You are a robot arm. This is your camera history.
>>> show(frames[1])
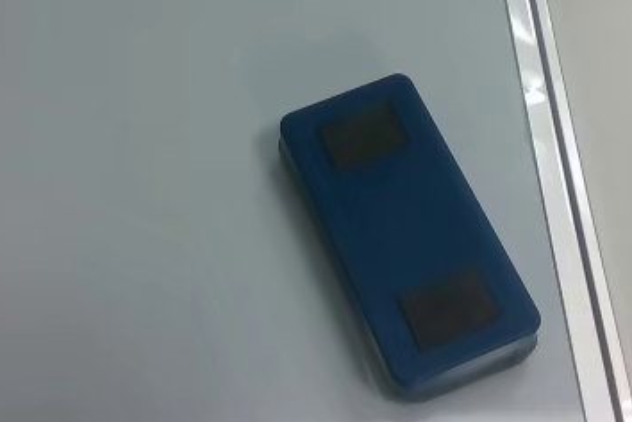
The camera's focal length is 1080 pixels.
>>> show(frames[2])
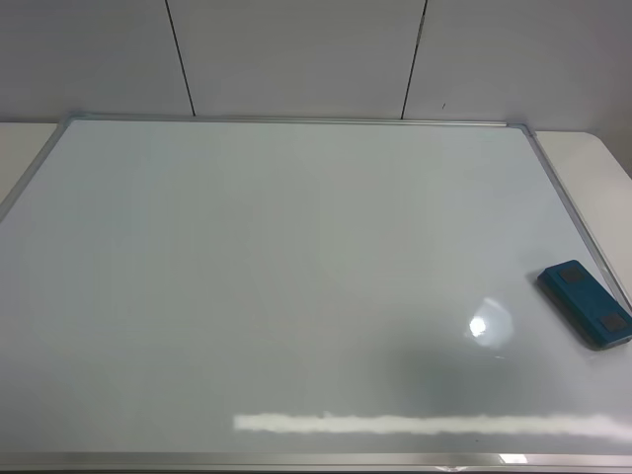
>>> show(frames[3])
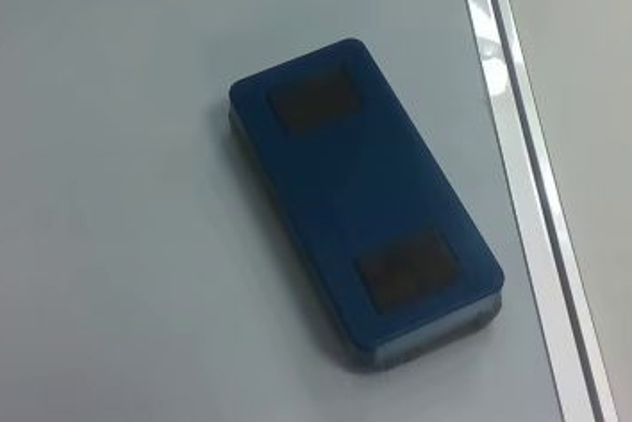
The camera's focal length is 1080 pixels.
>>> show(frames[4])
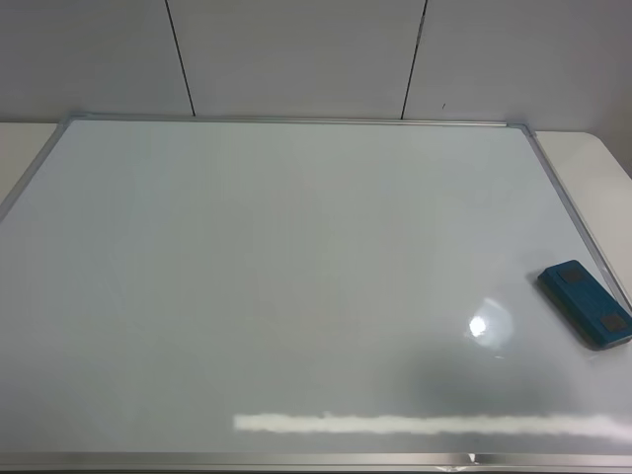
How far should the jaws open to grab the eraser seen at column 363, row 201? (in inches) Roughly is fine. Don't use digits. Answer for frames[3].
Two inches.
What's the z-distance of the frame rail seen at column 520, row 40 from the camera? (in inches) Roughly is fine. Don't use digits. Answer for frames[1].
Eighteen inches.
